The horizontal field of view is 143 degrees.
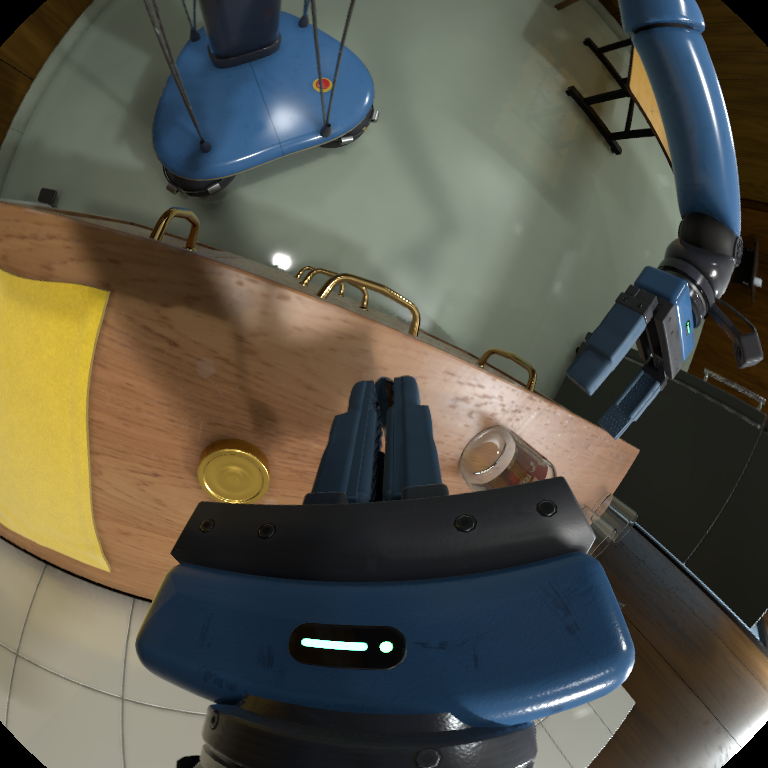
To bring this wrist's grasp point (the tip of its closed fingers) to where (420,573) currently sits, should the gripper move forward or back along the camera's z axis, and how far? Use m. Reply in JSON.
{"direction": "back", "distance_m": 0.106}

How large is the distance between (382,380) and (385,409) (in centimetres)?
1.6

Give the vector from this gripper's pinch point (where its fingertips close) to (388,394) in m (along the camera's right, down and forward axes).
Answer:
(0.000, -0.004, -0.005)

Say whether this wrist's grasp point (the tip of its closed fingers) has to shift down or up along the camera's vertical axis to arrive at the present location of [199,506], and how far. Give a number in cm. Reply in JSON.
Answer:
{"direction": "down", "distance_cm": 2.4}

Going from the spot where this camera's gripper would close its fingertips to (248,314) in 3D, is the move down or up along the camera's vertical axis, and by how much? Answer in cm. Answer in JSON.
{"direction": "up", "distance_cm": 5.5}

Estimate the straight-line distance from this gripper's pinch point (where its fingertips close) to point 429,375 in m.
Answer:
0.103

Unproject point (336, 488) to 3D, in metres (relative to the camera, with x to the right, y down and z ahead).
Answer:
(-0.014, 0.030, 0.084)

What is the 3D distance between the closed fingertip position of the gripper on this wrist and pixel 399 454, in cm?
6.0

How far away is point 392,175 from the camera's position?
0.865 meters

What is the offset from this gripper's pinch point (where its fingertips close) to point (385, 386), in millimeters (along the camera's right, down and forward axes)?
(-1, -8, -7)

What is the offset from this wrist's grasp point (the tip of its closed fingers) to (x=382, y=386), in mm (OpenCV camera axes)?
(-3, -8, -7)

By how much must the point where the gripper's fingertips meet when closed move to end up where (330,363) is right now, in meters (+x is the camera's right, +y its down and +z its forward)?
(-0.040, -0.024, 0.064)

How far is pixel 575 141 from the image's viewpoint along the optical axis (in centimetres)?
98.2

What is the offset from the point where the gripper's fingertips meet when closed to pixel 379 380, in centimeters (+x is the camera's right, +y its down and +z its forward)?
(-0.4, -1.1, -0.9)

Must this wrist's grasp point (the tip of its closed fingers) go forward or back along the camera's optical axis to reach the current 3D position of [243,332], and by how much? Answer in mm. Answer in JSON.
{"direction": "forward", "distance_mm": 35}

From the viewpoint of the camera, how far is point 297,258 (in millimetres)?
887

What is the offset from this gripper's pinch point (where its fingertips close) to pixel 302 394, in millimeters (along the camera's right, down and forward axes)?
(-61, -2, 66)

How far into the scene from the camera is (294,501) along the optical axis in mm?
254
